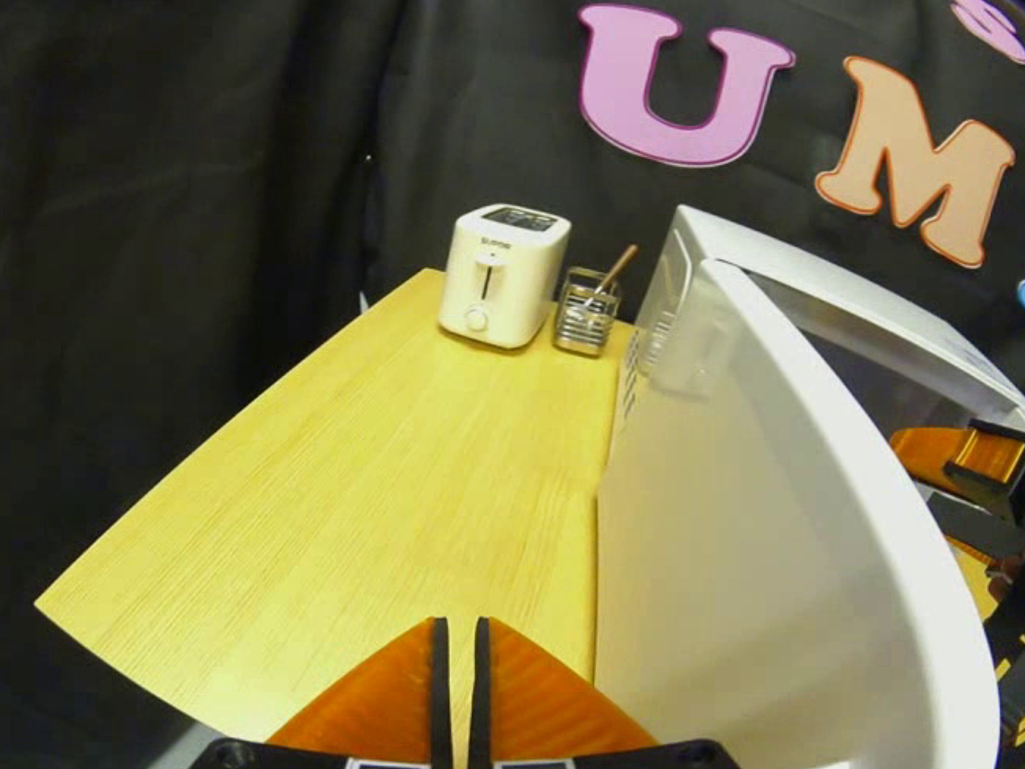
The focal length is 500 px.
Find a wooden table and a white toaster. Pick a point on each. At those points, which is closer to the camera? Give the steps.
Wooden table: at (385, 497), depth ≈ 38.3 cm
White toaster: at (502, 272), depth ≈ 56.0 cm
Comparison: 38.3 < 56.0
Closer to the camera: wooden table
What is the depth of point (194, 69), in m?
0.339
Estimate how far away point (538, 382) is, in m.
0.573
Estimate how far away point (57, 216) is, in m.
0.297
